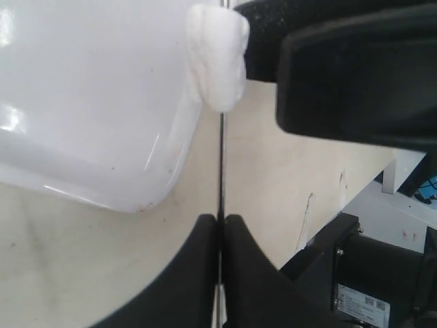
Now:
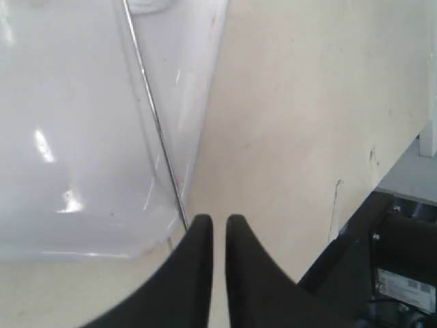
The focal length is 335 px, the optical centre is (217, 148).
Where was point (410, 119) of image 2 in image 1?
[377, 153]
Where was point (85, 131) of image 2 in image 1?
[104, 83]
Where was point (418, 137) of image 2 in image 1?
[382, 173]
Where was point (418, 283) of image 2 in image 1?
[375, 300]
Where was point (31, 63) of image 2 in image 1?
[71, 8]
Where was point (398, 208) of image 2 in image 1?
[361, 230]
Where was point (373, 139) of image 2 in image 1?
[344, 162]
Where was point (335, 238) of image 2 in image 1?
[303, 248]
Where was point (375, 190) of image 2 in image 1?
[342, 212]
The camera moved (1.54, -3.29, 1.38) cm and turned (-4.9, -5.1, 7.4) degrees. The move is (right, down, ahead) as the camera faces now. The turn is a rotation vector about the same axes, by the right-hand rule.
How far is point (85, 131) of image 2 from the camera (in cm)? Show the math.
In image 1: (104, 83)
Lens distortion: small
Without the rotation = (104, 83) rotated by (4.9, 5.1, -7.4) degrees = (125, 68)
Disparity in y = 68 − 131 = -63 px
Pixels from centre = 68 − 148 = -80 px
Depth = (focal length × move down − pixels from centre × move ahead) / disparity = (335 × (-3.29) − (-80) × 1.38) / (-63) = (-1102.15 − (-110.4)) / (-63) = -991.75 / (-63) = 15.7 cm
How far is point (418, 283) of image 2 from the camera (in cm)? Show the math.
In image 1: (375, 300)
Lens distortion: small
Without the rotation = (375, 300) rotated by (4.9, 5.1, -7.4) degrees = (424, 250)
Disparity in y = 250 − 283 = -33 px
Pixels from centre = 250 − 148 = 102 px
Depth = (focal length × move down − pixels from centre × move ahead) / disparity = (335 × (-3.29) − 102 × 1.38) / (-33) = (-1102.15 − 140.76) / (-33) = -1242.91 / (-33) = 37.7 cm
